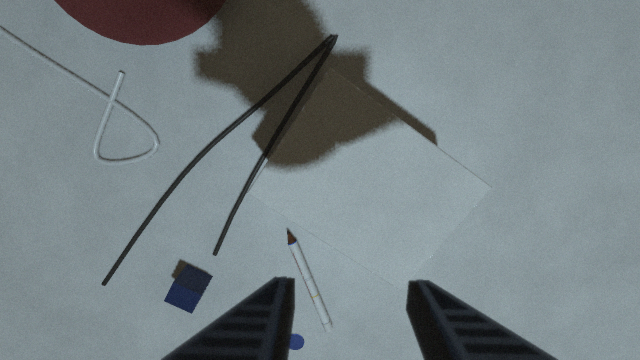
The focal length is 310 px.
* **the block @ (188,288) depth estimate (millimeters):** 281
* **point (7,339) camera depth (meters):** 0.333
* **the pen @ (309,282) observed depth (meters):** 0.302
